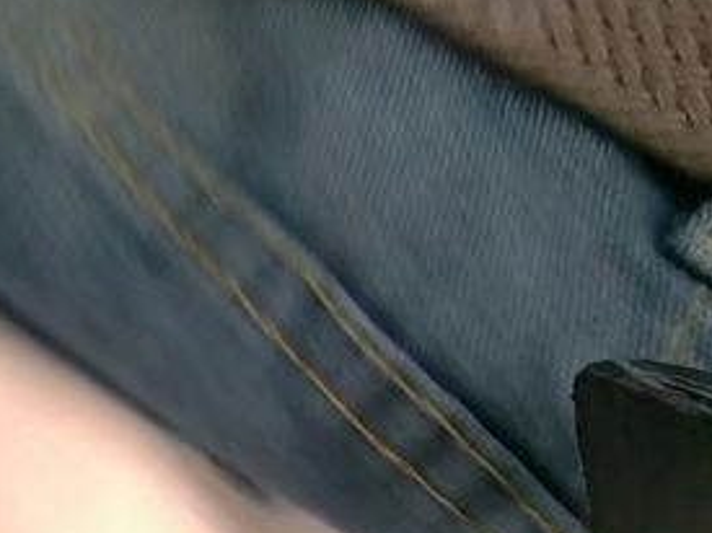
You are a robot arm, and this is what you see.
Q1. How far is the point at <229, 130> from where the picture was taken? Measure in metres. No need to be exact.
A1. In this image, the depth of the point at <229, 130> is roughly 0.13 m.

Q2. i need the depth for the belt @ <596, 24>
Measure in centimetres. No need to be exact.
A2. The distance from the camera to the belt @ <596, 24> is 13 cm.

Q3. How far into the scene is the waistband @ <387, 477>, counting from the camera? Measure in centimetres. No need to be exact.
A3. The waistband @ <387, 477> lies at roughly 13 cm from the camera.

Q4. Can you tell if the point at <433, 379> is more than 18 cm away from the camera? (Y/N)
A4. N.

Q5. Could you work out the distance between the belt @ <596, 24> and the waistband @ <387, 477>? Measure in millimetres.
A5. Between the belt @ <596, 24> and the waistband @ <387, 477>, the distance is 61 mm.

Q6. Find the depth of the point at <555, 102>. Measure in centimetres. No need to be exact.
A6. The camera sees the point at <555, 102> at a depth of 14 cm.

